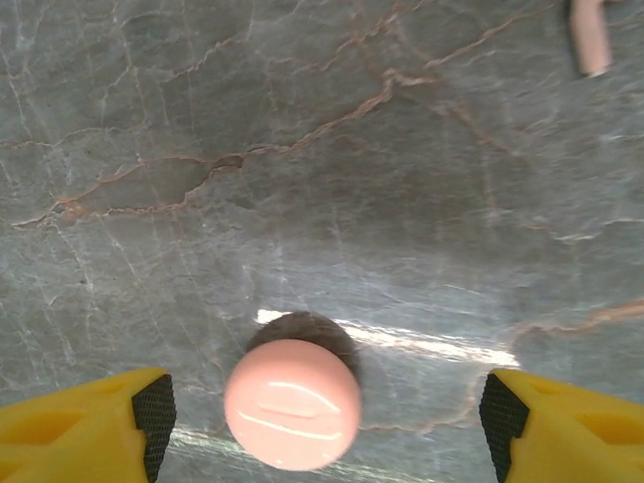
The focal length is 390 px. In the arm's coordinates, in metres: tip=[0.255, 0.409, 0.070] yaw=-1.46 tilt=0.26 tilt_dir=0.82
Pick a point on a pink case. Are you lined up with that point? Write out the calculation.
Pink case: pixel (292, 404)
Spot straight below the gripper: (351, 302)
Gap right in the picture ≈ -0.018 m
Gap up in the picture ≈ -0.031 m
Picture right, in the arm's axes = (cos(yaw), sin(yaw)) = (cos(-1.46), sin(-1.46)) = (0.111, -0.994)
Picture up, in the arm's axes = (-sin(yaw), cos(yaw)) = (0.994, 0.111)
Move = gap right × picture right + gap up × picture up = -0.018 × (0.111, -0.994) + (-0.031) × (0.994, 0.111) = (-0.033, 0.014) m
Goal = tip + move = (0.255, 0.409) + (-0.033, 0.014) = (0.222, 0.423) m
Length of the move = √((-0.033)² + 0.014²) = 0.036 m
Lined up (within 0.02 m)? 0.036 ≥ 0.02, so no
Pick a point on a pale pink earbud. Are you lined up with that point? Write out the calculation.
Pale pink earbud: pixel (589, 36)
Spot straight below the gripper: (351, 302)
Gap right in the picture ≈ 0.064 m
Gap up in the picture ≈ 0.084 m
Picture right, in the arm's axes = (cos(yaw), sin(yaw)) = (cos(-1.46), sin(-1.46)) = (0.111, -0.994)
Picture up, in the arm's axes = (-sin(yaw), cos(yaw)) = (0.994, 0.111)
Move = gap right × picture right + gap up × picture up = 0.064 × (0.111, -0.994) + 0.084 × (0.994, 0.111) = (0.091, -0.054) m
Goal = tip + move = (0.255, 0.409) + (0.091, -0.054) = (0.346, 0.355) m
Length of the move = √(0.091² + (-0.054)²) = 0.106 m
Lined up (within 0.02 m)? 0.106 ≥ 0.02, so no
